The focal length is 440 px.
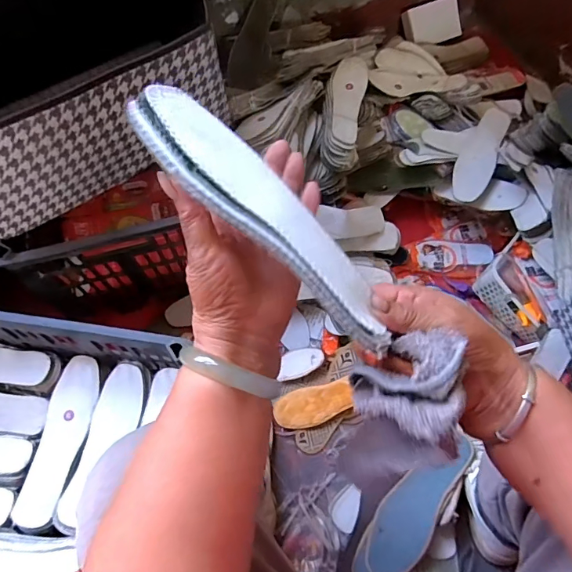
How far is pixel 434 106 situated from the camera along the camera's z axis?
93.3 centimetres

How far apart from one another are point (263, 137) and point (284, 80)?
0.573 feet

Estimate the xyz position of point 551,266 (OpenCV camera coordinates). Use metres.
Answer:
(0.465, -0.035, 0.773)

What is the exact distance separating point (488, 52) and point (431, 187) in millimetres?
623

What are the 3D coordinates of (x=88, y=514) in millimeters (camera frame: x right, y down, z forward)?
(-145, 168, 324)

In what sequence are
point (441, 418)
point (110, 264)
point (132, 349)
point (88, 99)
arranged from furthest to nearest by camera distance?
point (110, 264) > point (132, 349) > point (88, 99) > point (441, 418)

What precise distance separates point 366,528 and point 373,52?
0.953m

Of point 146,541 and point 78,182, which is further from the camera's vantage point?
point 78,182

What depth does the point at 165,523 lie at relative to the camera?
256 millimetres

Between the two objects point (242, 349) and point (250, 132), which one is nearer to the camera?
point (242, 349)

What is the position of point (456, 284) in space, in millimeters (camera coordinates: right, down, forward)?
(352, -4, 910)

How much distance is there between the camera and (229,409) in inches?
11.01

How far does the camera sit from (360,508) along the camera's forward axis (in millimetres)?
727

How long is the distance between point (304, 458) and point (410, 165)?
23.82 inches

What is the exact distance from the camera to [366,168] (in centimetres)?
96.1

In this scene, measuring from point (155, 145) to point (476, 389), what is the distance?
0.261 meters

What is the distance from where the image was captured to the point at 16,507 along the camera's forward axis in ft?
1.984

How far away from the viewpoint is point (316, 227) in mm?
297

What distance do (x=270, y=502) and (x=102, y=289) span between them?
18.90 inches

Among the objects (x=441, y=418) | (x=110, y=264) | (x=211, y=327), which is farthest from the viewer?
(x=110, y=264)

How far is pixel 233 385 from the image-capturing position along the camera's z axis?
281 mm

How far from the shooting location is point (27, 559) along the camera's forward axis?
0.541 m
